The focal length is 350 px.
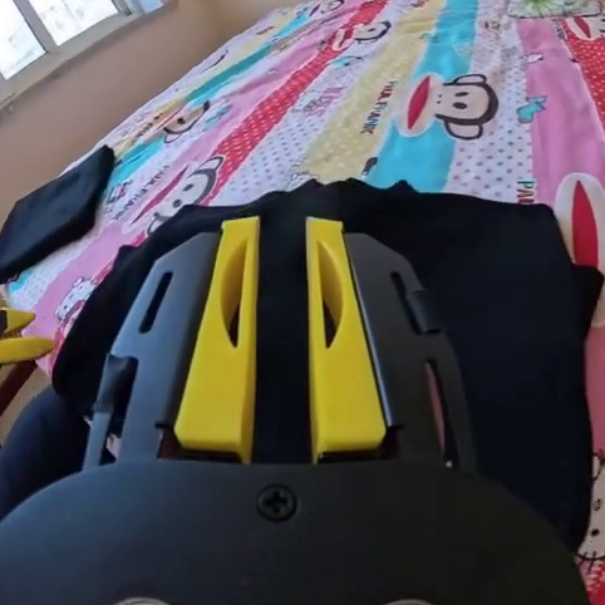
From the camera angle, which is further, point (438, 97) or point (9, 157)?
point (9, 157)

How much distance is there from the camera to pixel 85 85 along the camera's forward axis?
125.4 centimetres

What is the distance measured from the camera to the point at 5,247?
27.07 inches

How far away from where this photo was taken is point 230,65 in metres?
1.051

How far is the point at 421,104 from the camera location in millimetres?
563

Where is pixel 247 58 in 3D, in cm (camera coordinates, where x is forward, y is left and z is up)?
(102.5, 18.4, 84.4)

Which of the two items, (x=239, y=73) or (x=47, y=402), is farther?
(x=239, y=73)

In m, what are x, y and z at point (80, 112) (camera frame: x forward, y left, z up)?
(1.288, 1.052, 0.857)

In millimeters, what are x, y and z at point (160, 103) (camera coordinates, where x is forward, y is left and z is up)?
(1039, 503, 685)

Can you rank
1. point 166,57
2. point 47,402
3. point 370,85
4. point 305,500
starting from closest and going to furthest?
point 305,500 < point 47,402 < point 370,85 < point 166,57

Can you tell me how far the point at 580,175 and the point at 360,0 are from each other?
1.327m

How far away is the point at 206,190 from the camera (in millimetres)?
613

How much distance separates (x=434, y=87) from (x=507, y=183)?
0.310 m

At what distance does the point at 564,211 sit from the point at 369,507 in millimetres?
454

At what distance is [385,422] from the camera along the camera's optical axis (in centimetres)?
6.9

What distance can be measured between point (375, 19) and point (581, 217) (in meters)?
1.030

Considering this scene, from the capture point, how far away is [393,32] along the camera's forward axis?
815mm

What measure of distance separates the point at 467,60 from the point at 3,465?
1.136 meters

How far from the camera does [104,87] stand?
1.325 m

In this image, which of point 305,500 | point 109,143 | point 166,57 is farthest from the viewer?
point 166,57

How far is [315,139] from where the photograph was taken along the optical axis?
1.948 feet

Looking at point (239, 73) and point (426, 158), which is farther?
point (239, 73)

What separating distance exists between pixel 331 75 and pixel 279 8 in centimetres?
123.3
